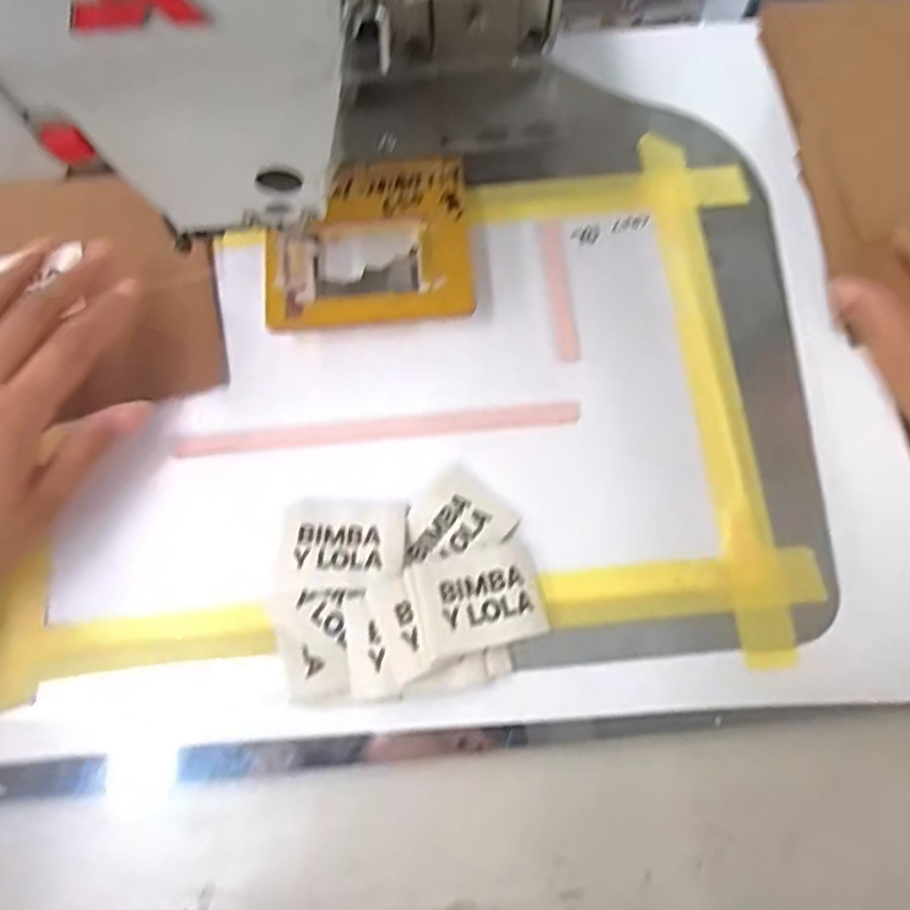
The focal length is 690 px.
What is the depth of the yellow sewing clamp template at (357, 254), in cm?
36.4
